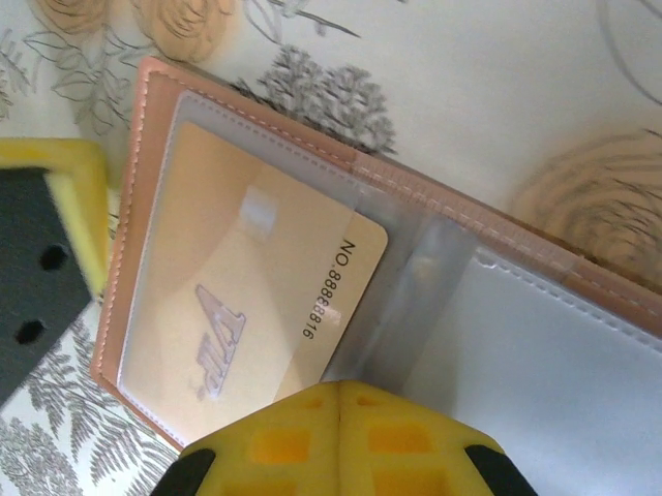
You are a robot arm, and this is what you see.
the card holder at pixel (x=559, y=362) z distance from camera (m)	0.076
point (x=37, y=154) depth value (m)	0.090
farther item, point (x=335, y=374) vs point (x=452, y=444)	point (x=335, y=374)
